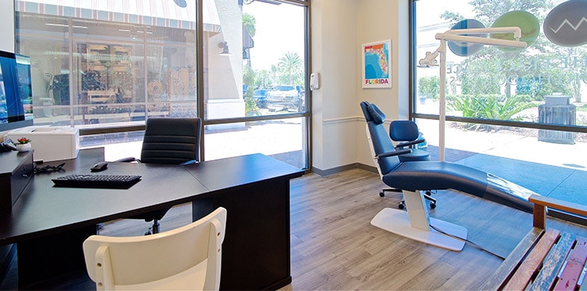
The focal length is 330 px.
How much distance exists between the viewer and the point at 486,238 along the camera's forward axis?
107 inches

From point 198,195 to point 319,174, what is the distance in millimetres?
3215

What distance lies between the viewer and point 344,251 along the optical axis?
2.58 meters

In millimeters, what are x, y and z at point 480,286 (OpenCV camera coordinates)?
(1176, 887, 2096)

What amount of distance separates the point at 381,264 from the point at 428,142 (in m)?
2.46

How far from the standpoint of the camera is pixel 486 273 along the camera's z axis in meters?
2.24

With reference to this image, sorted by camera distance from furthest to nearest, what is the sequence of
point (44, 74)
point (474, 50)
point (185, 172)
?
point (474, 50)
point (44, 74)
point (185, 172)

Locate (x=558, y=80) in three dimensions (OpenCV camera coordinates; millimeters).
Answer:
(2480, -605, 3119)

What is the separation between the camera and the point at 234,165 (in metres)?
2.23

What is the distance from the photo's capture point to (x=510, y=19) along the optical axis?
3.37m

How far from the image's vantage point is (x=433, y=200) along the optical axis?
3.44 m

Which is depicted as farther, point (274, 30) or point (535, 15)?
point (274, 30)

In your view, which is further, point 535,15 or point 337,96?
point 337,96

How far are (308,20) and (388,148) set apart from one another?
7.80ft

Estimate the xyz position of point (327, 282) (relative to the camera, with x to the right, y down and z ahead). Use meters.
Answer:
(0.22, 0.90, 2.18)

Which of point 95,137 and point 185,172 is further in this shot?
point 95,137

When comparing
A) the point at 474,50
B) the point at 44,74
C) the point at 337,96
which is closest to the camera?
the point at 44,74

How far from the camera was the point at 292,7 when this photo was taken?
4.53m

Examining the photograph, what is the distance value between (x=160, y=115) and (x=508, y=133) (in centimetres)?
370

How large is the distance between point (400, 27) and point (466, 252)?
285cm

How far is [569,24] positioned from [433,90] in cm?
147

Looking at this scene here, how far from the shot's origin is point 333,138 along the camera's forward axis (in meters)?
4.72

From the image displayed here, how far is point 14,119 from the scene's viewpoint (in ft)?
7.04
